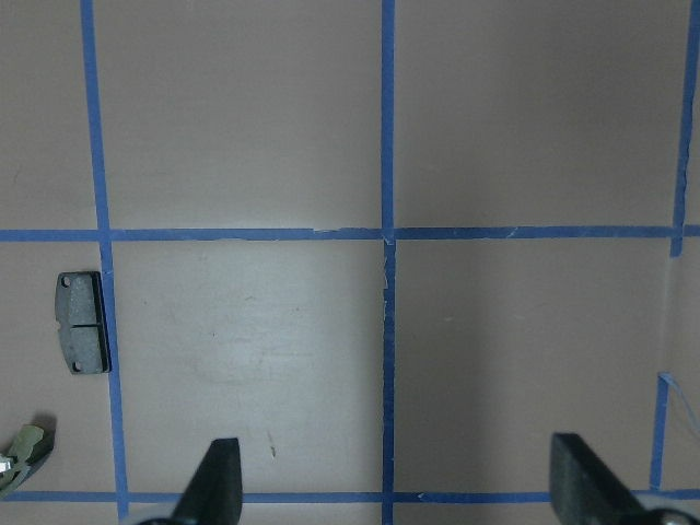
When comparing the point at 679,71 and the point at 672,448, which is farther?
the point at 672,448

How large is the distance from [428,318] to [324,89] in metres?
0.211

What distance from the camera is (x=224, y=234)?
429 mm

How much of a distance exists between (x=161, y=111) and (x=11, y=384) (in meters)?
0.276

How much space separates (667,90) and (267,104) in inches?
12.84

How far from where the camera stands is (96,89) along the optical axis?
414mm

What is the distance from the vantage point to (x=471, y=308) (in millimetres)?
436

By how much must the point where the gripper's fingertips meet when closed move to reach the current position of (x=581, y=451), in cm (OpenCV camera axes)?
(4.6, -0.9, -3.0)

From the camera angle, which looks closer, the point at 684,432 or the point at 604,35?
the point at 604,35

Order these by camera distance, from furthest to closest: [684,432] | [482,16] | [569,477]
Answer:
[684,432] → [482,16] → [569,477]

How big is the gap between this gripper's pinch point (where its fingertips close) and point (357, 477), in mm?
327

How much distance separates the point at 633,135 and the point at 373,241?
0.231m

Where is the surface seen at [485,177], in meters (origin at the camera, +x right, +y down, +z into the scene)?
(0.110, -0.072, 0.421)

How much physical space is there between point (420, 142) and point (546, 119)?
104 millimetres

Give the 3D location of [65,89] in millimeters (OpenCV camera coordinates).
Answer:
(-235, -144, 414)

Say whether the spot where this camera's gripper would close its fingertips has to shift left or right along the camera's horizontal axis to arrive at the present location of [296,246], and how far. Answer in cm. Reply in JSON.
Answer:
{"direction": "left", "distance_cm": 6.0}

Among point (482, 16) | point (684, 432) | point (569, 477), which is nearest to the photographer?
point (569, 477)

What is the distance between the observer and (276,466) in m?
0.457

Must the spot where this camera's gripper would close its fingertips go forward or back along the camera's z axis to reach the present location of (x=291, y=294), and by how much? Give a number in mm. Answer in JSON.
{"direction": "forward", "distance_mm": 275}

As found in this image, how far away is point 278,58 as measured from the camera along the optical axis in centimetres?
41.0

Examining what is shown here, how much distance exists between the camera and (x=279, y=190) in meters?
0.424

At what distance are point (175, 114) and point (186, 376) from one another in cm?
22.4

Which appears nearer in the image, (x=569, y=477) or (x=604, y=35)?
(x=569, y=477)

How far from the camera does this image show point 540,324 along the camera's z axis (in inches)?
17.24

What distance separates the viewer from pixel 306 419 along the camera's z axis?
0.451 meters

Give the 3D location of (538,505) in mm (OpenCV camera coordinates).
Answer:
(169, 219, 460)

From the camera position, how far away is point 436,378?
1.460 ft
